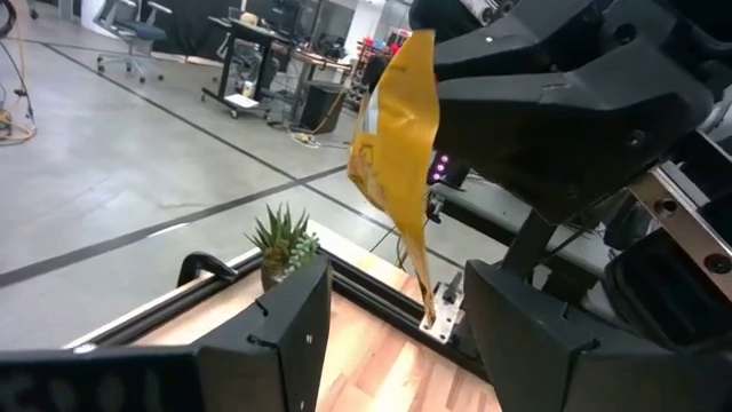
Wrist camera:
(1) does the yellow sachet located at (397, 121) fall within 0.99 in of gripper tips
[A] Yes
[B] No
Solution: [B] No
